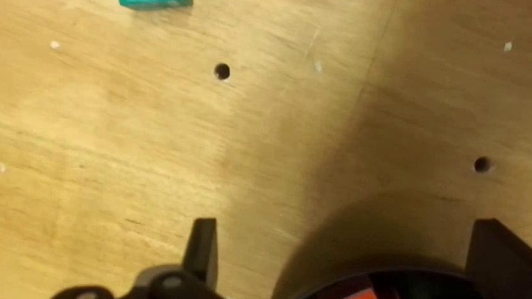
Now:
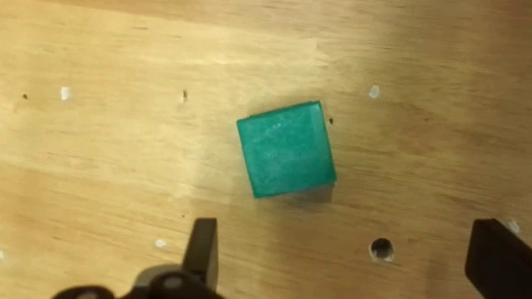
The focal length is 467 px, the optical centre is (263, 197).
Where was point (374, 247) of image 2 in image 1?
[216, 69]
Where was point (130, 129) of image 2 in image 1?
out of view
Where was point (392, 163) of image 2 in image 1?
[236, 2]
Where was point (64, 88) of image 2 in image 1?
out of view
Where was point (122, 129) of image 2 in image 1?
out of view
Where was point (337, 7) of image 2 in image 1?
out of view
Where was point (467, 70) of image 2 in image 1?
out of view
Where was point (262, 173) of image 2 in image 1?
out of view
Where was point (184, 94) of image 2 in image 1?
out of view
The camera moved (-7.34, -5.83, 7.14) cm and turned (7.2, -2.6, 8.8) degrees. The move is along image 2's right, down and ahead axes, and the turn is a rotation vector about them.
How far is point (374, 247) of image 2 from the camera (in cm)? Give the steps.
Match in image 1: (216, 69)
Lens distortion: small
Corrected for the turn = (216, 69) rotated by (-7.2, 2.6, -8.8) degrees = (224, 137)
Parallax in x = 224 - 374 = -150 px
Pixels from centre = 224 - 263 = -39 px
Depth = (focal length × move right - pixels from centre × move ahead) / parallax = (467 × (-7.34) - (-39) × 7.14) / (-150) = (-3427.78 - (-278.46)) / (-150) = -3149.32 / (-150) = 21.0 cm
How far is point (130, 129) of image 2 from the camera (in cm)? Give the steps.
Match in image 1: out of view, so can't triangulate
Depth ≈ 21.6 cm
